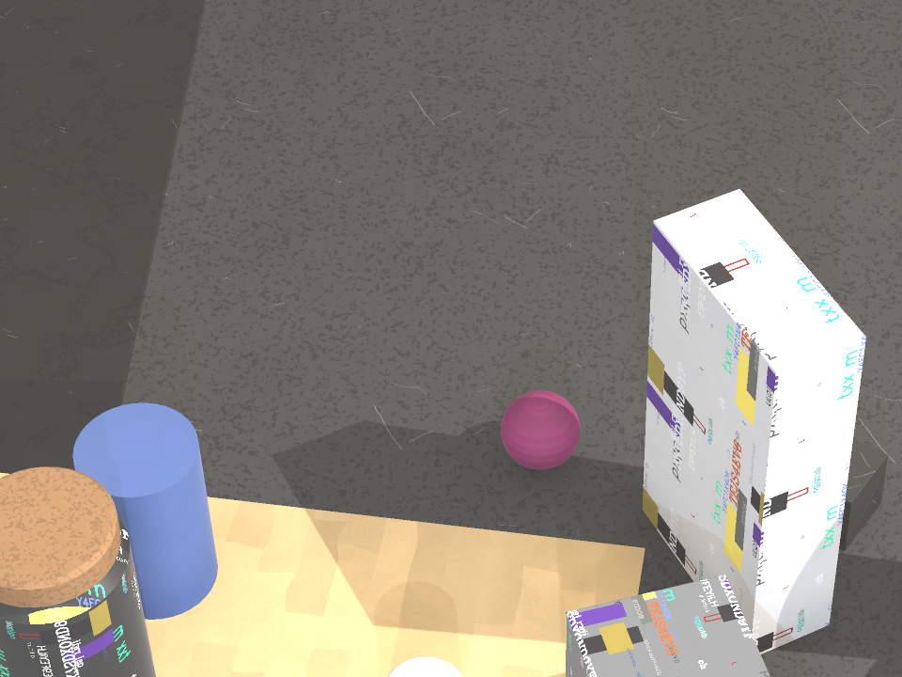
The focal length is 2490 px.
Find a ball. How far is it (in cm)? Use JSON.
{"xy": [540, 430], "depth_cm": 113.1}
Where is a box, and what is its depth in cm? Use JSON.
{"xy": [749, 415], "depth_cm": 98.4}
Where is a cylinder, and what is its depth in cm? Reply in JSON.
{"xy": [155, 500], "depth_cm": 104.7}
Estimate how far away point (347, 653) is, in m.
1.086
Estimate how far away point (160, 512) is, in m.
1.053
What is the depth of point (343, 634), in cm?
109.4
